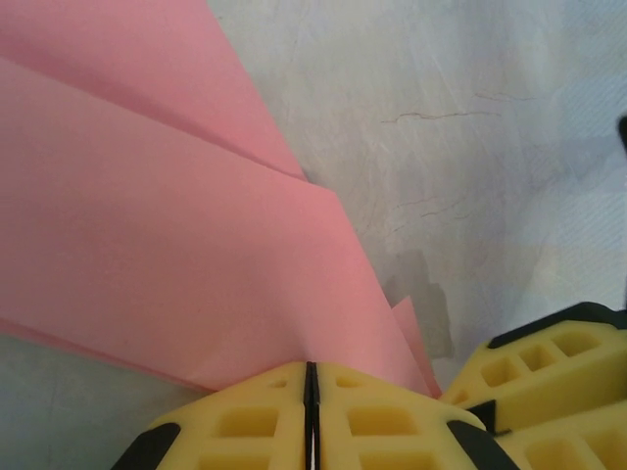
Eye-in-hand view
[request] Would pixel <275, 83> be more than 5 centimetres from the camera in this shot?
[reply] yep
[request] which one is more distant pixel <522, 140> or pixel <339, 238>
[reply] pixel <522, 140>
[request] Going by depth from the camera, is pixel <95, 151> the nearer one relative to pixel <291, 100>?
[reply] yep
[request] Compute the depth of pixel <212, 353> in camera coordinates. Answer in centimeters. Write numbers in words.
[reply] eight centimetres
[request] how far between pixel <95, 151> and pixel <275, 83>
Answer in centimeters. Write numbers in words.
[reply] four centimetres
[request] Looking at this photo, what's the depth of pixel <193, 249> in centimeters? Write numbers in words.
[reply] seven centimetres
